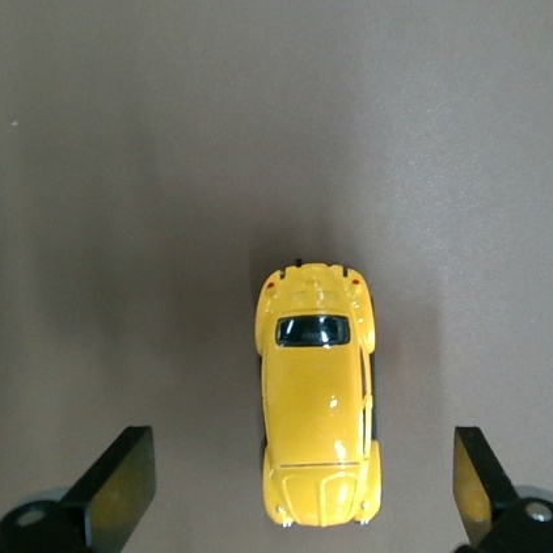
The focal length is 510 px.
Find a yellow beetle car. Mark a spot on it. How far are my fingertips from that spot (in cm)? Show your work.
Where the fingertips would meet: pixel (304, 436), depth ~ 16.4 cm
Yellow beetle car: pixel (313, 324), depth ~ 18.6 cm
Ahead = object depth - fingertip depth = 18.6 - 16.4 = 2.2 cm
Right of the fingertips ~ 0.2 cm
Down from the fingertips ~ -3.3 cm
Straight-line distance = sqrt(ahead**2 + right**2 + down**2) = sqrt(2.2**2 + 0.2**2 + (-3.3)**2) = 4.0 cm
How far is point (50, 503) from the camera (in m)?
0.109
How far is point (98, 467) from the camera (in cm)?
12.5
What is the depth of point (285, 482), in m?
0.189
